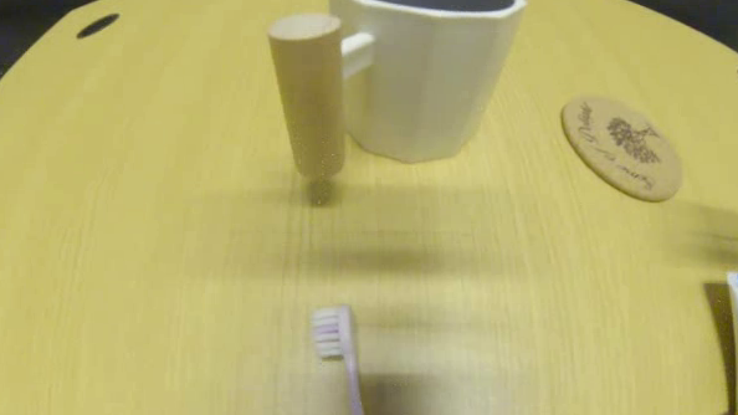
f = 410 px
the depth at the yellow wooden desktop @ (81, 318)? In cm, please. 15.1
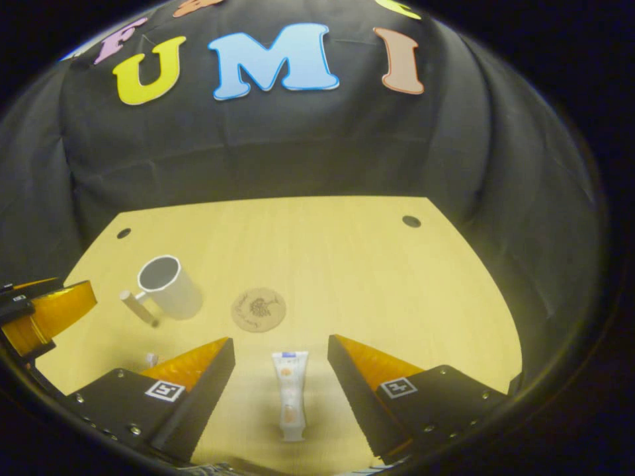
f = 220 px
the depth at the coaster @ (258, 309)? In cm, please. 32.5
